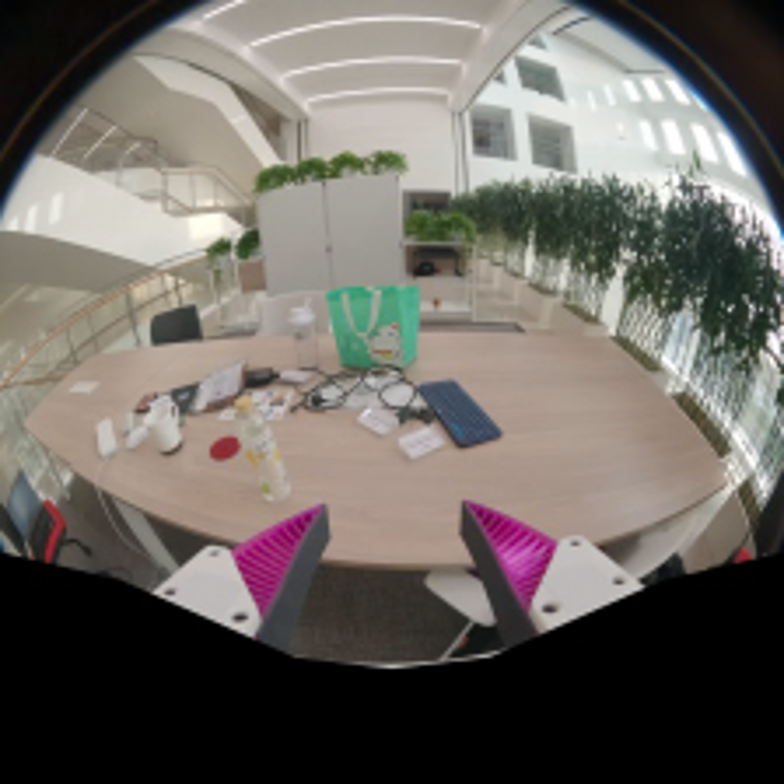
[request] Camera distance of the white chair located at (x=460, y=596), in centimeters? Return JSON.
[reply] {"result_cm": 41.5}
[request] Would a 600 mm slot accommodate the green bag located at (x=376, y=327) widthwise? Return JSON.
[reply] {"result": true}
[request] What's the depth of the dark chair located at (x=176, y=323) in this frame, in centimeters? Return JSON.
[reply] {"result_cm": 166.5}
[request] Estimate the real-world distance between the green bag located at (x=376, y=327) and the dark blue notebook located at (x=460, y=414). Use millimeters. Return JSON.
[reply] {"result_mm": 369}
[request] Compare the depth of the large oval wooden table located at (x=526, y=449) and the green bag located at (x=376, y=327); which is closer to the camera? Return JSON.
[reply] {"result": "large oval wooden table"}
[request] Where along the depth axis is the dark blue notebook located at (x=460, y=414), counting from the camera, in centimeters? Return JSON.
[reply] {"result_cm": 75.4}
